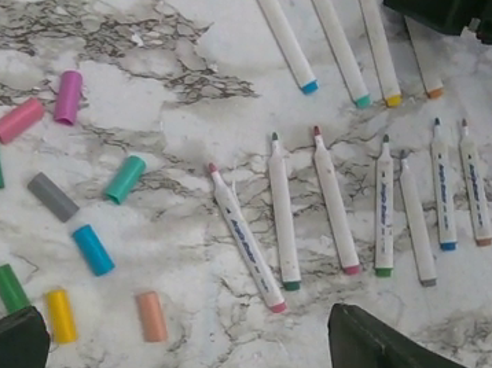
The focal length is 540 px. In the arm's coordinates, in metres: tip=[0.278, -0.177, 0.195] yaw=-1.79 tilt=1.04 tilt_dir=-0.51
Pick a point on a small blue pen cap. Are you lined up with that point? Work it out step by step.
Small blue pen cap: at (87, 239)
Spot straight below the gripper: (64, 310)
Offset right in the picture ≈ 0.012 m
Offset up in the picture ≈ 0.042 m
Picture right, in the arm's axes = (cos(yaw), sin(yaw)) = (cos(-1.79), sin(-1.79)) = (-0.217, -0.976)
Picture up, in the arm's axes = (-sin(yaw), cos(yaw)) = (0.976, -0.217)
Move = offset right * picture right + offset up * picture up = 0.012 * (-0.217, -0.976) + 0.042 * (0.976, -0.217) = (0.038, -0.021) m
Target = tip + move = (0.278, -0.177) + (0.038, -0.021) = (0.316, -0.198) m
Distance to move = sqrt(0.038^2 + (-0.021)^2) = 0.043 m
Lined up (within 0.02 m)? 0.043 >= 0.02, so no
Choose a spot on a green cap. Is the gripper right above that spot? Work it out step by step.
Green cap: at (132, 168)
Spot straight below the gripper: (64, 310)
Offset right in the picture ≈ 0.039 m
Offset up in the picture ≈ 0.086 m
Picture right, in the arm's axes = (cos(yaw), sin(yaw)) = (cos(-1.79), sin(-1.79)) = (-0.217, -0.976)
Picture up, in the arm's axes = (-sin(yaw), cos(yaw)) = (0.976, -0.217)
Move = offset right * picture right + offset up * picture up = 0.039 * (-0.217, -0.976) + 0.086 * (0.976, -0.217) = (0.075, -0.057) m
Target = tip + move = (0.278, -0.177) + (0.075, -0.057) = (0.353, -0.234) m
Distance to move = sqrt(0.075^2 + (-0.057)^2) = 0.094 m
Lined up (within 0.02 m)? 0.094 >= 0.02, so no
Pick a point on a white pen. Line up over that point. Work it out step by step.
White pen: at (307, 81)
Spot straight below the gripper: (64, 310)
Offset right in the picture ≈ 0.170 m
Offset up in the picture ≈ 0.163 m
Picture right, in the arm's axes = (cos(yaw), sin(yaw)) = (cos(-1.79), sin(-1.79)) = (-0.217, -0.976)
Picture up, in the arm's axes = (-sin(yaw), cos(yaw)) = (0.976, -0.217)
Move = offset right * picture right + offset up * picture up = 0.170 * (-0.217, -0.976) + 0.163 * (0.976, -0.217) = (0.122, -0.201) m
Target = tip + move = (0.278, -0.177) + (0.122, -0.201) = (0.400, -0.378) m
Distance to move = sqrt(0.122^2 + (-0.201)^2) = 0.235 m
Lined up before moving (within 0.02 m)? 0.235 >= 0.02, so no
